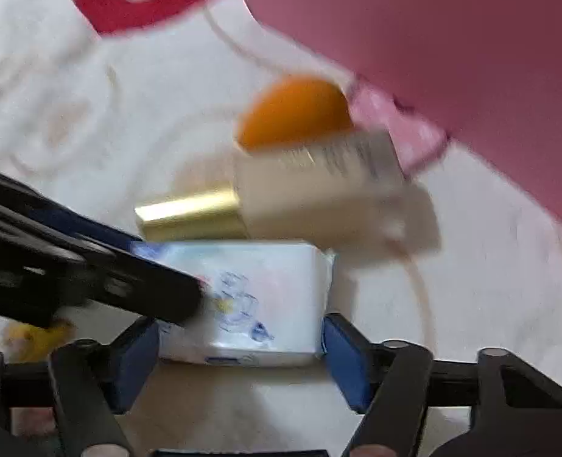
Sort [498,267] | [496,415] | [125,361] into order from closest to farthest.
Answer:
[496,415] → [125,361] → [498,267]

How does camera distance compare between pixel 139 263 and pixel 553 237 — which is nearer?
pixel 139 263

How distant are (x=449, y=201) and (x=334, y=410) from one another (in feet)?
0.32

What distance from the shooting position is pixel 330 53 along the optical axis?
0.742ft

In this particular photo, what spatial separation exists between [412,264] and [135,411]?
0.403ft

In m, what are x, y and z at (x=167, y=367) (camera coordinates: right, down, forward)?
(-0.044, 0.055, 0.168)

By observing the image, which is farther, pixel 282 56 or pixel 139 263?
pixel 282 56

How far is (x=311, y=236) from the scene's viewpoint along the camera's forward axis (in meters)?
0.17

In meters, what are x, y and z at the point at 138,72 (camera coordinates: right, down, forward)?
(-0.086, -0.096, 0.256)

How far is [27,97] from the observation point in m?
0.26

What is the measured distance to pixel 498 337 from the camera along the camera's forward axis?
15.2cm

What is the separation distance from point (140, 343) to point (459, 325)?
0.371 ft

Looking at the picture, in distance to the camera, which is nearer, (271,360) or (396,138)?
(271,360)

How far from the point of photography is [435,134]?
200mm

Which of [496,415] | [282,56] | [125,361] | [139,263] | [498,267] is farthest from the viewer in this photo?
[282,56]

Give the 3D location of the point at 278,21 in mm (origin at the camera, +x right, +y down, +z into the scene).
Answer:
(0, -118, 241)

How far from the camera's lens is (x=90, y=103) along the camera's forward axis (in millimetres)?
251

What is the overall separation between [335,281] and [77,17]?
284 millimetres

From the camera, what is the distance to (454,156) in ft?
0.63

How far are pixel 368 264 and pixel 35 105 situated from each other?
0.756ft

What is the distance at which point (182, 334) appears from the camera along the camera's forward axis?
6.09 inches

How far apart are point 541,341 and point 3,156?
0.975 feet

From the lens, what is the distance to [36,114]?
253mm
